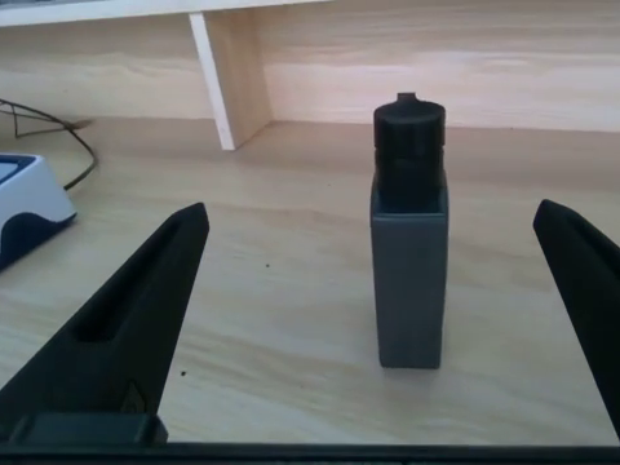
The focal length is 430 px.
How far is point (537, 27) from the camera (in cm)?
41.4
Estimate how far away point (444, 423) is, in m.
0.21
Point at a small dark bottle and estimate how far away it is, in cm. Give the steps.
Location: (410, 193)
Opposite edges: (372, 231), (447, 231)
Apparent size = 447 − 372 = 75 px
Real size ≈ 3.1 cm
Depth = focal length × real size ÷ apparent size = 430 × 3.1 ÷ 75 = 17.8 cm
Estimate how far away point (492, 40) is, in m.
0.43
